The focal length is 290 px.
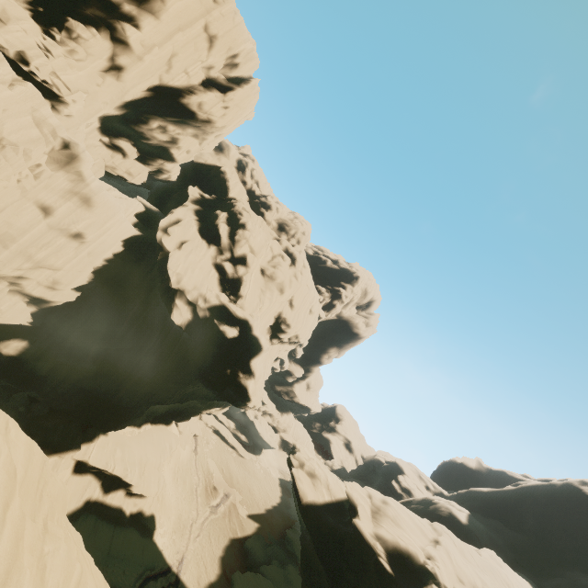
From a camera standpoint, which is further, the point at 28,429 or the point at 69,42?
the point at 28,429

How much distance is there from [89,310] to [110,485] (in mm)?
17986

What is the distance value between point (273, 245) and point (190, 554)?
39.1m

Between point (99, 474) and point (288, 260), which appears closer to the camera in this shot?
point (99, 474)

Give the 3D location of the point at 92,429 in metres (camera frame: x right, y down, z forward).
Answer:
(-20.33, 13.66, 29.64)

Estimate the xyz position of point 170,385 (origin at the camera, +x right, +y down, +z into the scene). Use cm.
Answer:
(-1203, 890, 2862)

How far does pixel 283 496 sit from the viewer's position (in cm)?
5319

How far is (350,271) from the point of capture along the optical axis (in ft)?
211

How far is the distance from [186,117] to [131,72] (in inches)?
293

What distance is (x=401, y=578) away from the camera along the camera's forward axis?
19.9 metres

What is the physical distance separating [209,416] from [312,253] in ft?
129

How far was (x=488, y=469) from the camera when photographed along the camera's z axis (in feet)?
217

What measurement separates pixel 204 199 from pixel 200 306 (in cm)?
2086

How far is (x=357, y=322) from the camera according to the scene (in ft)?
229

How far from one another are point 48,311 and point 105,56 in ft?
68.4

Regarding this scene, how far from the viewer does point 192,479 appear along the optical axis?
1687 inches

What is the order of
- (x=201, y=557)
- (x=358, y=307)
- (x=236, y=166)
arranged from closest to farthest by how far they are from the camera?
(x=201, y=557), (x=236, y=166), (x=358, y=307)

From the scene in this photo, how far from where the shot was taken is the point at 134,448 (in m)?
33.7

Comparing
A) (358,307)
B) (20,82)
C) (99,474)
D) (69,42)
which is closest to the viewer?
(20,82)

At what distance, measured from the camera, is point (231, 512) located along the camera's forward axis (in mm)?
42562

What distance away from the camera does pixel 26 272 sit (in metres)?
22.1

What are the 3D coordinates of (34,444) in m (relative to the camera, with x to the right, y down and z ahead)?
(-10.86, 6.29, 12.30)

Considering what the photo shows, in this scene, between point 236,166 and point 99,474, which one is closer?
point 99,474
